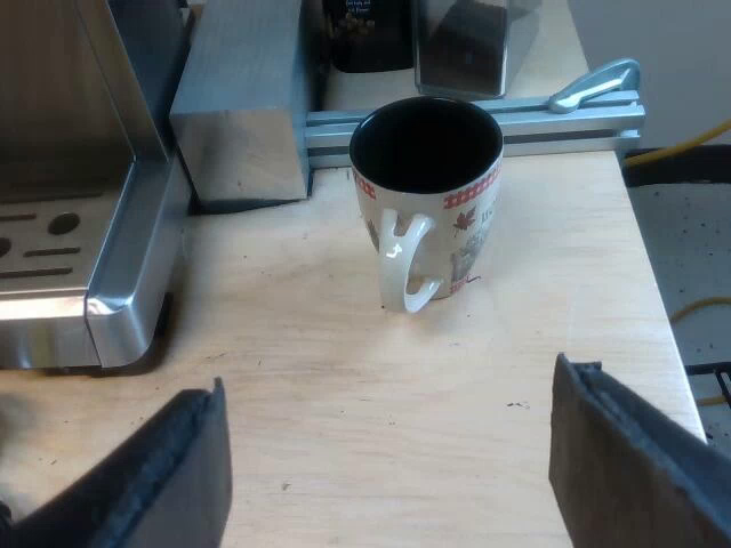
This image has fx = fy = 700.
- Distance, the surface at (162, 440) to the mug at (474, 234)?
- 0.307 m
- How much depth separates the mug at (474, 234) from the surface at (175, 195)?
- 0.069 m
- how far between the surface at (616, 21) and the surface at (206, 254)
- 1.036 m
